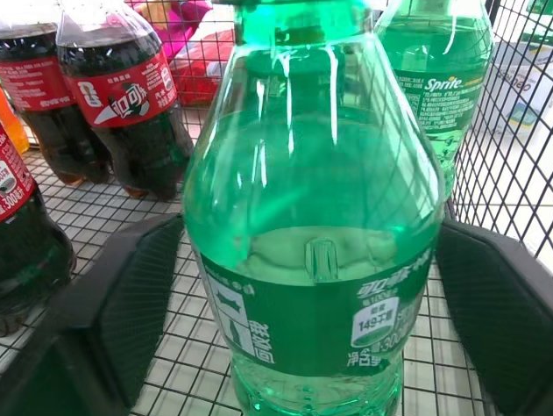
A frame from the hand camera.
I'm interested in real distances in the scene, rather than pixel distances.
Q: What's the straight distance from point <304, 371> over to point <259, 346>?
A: approx 1.3 cm
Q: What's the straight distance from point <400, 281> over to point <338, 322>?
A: approx 1.5 cm
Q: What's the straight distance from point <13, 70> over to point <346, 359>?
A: approx 26.3 cm
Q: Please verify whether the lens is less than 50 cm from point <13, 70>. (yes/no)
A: Yes
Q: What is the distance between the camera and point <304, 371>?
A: It's about 8.3 cm away.
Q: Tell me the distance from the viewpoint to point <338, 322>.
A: The depth is 7.1 cm.
